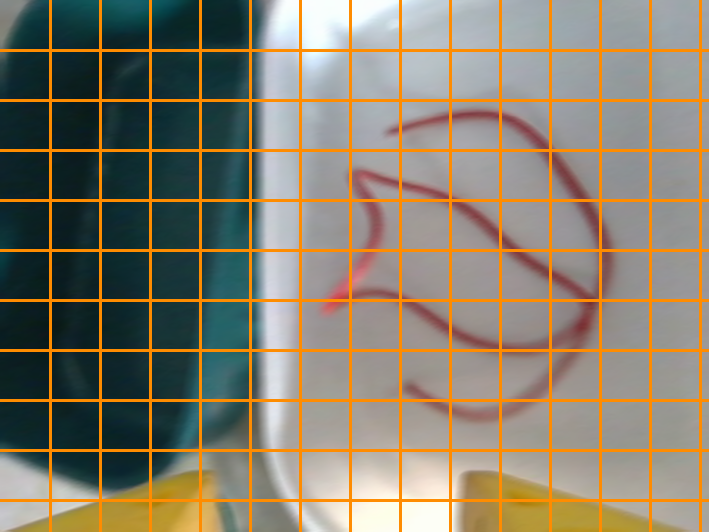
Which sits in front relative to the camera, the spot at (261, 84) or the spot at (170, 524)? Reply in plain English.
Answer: When the spot at (261, 84) and the spot at (170, 524) are compared by distance to the camera, the closer is the spot at (170, 524).
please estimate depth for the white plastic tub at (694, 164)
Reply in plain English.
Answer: From the lens, the white plastic tub at (694, 164) is about 8.2 inches away.
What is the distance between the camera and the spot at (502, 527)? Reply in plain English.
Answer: The spot at (502, 527) sits 2.8 inches from the camera.
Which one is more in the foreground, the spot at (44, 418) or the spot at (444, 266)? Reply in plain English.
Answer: Of the spot at (44, 418) and the spot at (444, 266), the shallower in depth is the spot at (444, 266).
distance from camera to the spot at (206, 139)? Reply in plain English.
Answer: Looking through the camera, the spot at (206, 139) is about 11.9 inches away.
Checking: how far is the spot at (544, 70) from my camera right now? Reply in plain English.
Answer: The distance from the camera to the spot at (544, 70) is 9.4 inches.
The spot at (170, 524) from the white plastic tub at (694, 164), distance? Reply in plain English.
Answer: The segment joining the spot at (170, 524) and the white plastic tub at (694, 164) has a length of 8.6 inches.
